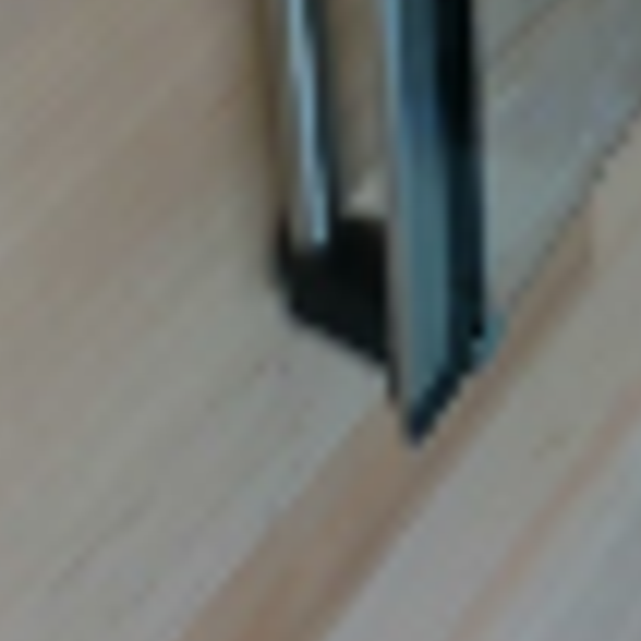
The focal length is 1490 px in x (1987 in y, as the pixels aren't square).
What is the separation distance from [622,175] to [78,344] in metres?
0.19

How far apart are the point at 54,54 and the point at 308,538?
0.384ft

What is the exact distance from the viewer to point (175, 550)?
304 mm

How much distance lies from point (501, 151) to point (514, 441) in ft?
0.26

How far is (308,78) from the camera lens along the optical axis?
0.28 meters

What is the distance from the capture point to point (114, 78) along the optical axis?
264mm

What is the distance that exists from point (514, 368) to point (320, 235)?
4.38 inches

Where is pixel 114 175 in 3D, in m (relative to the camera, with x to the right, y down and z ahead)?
(-0.036, -0.019, 0.269)

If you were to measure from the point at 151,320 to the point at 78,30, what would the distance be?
4.7 cm

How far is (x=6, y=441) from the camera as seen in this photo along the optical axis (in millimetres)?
265

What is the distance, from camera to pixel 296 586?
1.113 ft

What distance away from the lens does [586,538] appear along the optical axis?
45.2 cm

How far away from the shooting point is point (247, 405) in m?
0.31

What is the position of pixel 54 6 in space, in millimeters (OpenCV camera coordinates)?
(-43, -39, 251)

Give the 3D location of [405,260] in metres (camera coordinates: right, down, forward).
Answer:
(0.016, -0.009, 0.280)

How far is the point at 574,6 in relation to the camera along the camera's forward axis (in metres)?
0.36

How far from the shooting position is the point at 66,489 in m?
0.28

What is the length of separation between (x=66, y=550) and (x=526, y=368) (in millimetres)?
156
